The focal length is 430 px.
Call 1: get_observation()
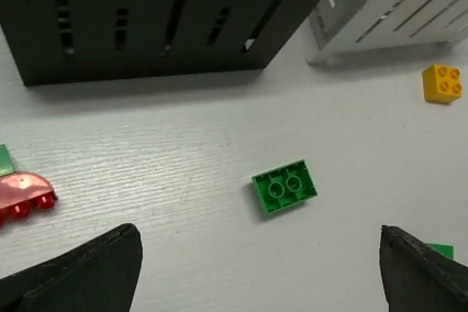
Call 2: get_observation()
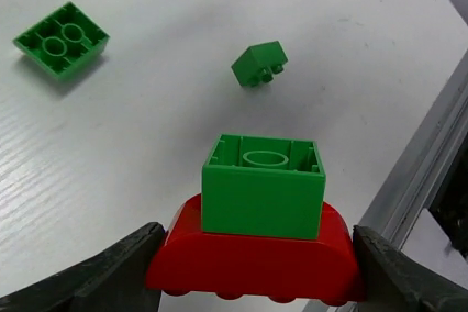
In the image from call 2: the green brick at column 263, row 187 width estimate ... 3.1 cm.
